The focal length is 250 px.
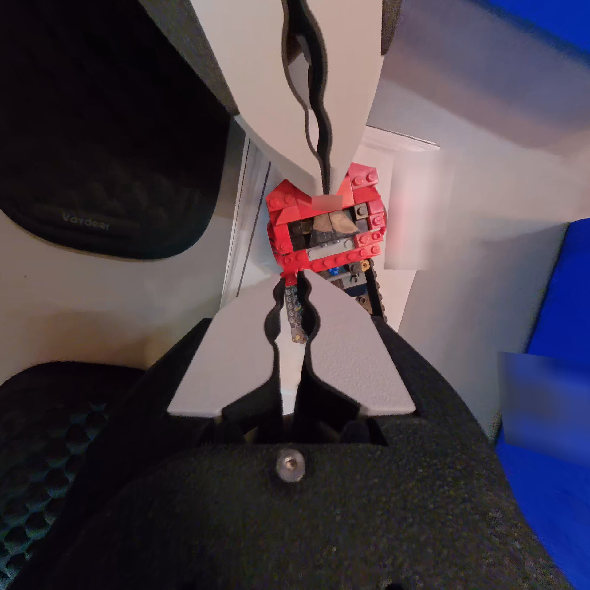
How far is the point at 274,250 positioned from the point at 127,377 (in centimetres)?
13.0

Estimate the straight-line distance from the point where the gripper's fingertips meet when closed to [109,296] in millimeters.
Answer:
124

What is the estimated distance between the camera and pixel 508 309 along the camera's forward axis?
0.193 m

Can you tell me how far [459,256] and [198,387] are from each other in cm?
19.5

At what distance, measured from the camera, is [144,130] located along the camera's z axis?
13.6 centimetres

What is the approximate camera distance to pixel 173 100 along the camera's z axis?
0.447 ft

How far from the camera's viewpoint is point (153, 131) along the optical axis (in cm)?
13.7

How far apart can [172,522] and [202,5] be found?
13.0 centimetres

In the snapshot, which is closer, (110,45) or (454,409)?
(454,409)

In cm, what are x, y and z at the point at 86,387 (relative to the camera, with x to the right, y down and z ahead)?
(-13.3, 5.9, 15.8)

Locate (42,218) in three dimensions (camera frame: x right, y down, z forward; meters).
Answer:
(-0.140, -0.043, 0.137)

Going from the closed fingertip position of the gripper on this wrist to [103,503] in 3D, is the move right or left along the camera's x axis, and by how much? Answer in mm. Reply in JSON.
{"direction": "left", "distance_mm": 36}

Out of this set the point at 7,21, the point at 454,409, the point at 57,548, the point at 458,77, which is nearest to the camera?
the point at 57,548

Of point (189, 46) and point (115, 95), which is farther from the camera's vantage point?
point (115, 95)

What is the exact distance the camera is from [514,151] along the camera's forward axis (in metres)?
0.174

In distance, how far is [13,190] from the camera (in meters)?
0.134

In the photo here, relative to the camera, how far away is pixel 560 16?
0.482 feet

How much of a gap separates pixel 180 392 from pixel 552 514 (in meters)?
0.242

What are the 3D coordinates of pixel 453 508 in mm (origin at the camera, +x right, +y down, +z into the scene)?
(28, 38, 44)

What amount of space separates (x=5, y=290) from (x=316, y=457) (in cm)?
22.1

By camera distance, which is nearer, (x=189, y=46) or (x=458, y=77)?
(x=189, y=46)

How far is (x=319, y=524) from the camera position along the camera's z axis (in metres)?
0.042

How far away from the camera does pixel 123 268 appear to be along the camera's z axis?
0.163 metres

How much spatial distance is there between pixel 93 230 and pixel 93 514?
0.473 feet

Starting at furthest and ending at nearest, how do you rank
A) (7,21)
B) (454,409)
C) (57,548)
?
1. (7,21)
2. (454,409)
3. (57,548)

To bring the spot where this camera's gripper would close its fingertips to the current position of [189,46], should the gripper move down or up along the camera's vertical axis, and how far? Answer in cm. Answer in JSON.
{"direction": "up", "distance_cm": 7.0}

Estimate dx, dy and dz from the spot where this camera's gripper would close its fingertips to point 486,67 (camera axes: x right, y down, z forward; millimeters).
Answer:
(127, -140, 19)
